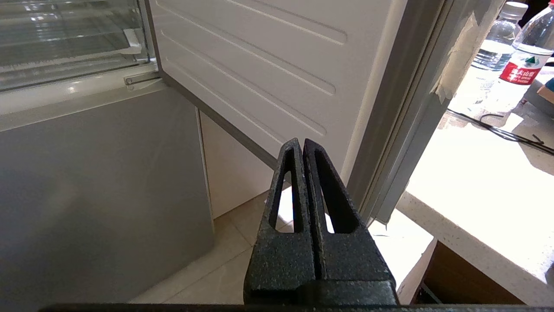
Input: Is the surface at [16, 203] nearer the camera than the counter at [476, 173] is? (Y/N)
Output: N.
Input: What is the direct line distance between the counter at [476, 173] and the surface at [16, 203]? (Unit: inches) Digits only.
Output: 33.7
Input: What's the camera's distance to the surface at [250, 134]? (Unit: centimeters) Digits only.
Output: 44.5
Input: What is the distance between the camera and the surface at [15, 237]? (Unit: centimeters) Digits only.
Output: 61.0
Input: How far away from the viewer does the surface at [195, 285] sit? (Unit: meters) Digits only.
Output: 1.053
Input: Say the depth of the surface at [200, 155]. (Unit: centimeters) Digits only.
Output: 84.3
